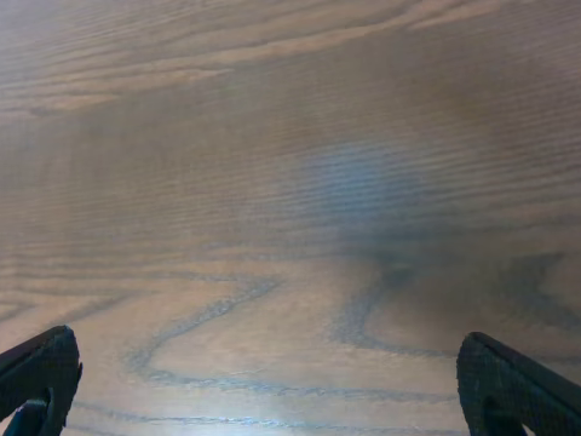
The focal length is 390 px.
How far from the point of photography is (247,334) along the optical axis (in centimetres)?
24.3

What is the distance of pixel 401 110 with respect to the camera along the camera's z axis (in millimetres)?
276

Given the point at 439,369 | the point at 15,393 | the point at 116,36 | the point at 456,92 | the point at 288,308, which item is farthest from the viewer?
the point at 116,36

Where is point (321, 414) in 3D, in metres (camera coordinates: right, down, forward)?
(0.017, 0.110, 0.220)

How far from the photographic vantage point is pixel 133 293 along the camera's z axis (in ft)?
0.88

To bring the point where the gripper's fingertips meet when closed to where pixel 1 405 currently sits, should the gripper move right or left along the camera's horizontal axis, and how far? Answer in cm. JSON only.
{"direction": "left", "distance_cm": 4.5}

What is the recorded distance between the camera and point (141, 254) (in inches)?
10.98

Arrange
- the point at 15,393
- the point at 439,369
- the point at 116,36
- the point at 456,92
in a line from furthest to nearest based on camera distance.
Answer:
1. the point at 116,36
2. the point at 456,92
3. the point at 439,369
4. the point at 15,393

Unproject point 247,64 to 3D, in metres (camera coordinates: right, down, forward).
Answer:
(-0.036, -0.126, 0.320)

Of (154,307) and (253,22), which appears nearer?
(154,307)

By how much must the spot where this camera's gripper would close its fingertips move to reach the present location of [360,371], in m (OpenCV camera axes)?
(0.045, 0.052, 0.129)

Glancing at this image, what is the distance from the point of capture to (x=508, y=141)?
0.830 feet

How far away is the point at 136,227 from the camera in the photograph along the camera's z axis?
0.944 ft

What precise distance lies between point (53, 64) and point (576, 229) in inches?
17.79

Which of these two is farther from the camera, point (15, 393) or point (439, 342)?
point (439, 342)

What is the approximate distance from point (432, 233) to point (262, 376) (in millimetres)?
133

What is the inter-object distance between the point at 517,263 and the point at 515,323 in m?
0.03

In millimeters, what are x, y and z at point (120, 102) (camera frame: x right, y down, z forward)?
(-151, -102, 337)

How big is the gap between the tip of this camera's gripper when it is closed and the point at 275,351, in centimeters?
14.9

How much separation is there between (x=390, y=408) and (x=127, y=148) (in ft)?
0.88

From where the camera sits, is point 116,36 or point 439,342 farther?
point 116,36

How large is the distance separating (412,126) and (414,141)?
0.45 inches

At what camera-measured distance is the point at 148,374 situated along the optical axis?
247 mm

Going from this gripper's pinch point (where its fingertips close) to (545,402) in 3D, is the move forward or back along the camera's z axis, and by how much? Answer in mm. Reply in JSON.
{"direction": "back", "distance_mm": 26}

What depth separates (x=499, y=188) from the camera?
244mm

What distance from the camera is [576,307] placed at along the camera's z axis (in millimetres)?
214

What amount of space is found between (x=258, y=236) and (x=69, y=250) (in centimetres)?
15.3
